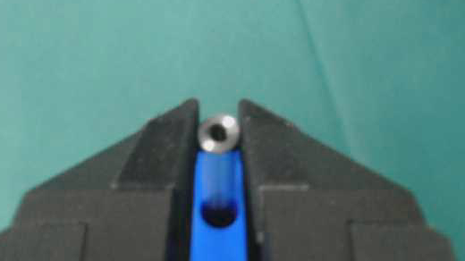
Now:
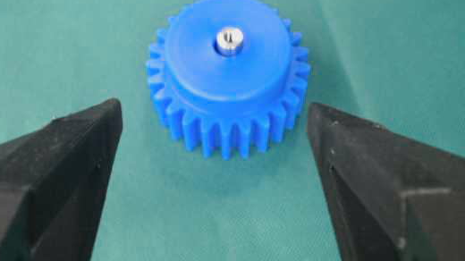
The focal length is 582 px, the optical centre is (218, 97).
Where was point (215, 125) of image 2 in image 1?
out of view
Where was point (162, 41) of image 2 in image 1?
hidden
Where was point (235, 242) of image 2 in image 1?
out of view
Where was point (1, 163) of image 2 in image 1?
on the gripper
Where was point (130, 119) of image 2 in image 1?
out of view
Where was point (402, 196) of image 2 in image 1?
on the gripper
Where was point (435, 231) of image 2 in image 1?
on the gripper
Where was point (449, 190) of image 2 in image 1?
on the gripper
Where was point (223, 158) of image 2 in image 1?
out of view
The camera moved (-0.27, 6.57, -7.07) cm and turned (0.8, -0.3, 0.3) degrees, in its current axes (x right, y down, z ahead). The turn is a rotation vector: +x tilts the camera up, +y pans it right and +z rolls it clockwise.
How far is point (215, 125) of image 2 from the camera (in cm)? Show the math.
Match in image 1: out of view, so can't triangulate
Estimated depth: about 26.6 cm
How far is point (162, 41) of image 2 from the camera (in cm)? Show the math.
Match in image 1: hidden, so can't triangulate
Estimated depth: about 28.8 cm
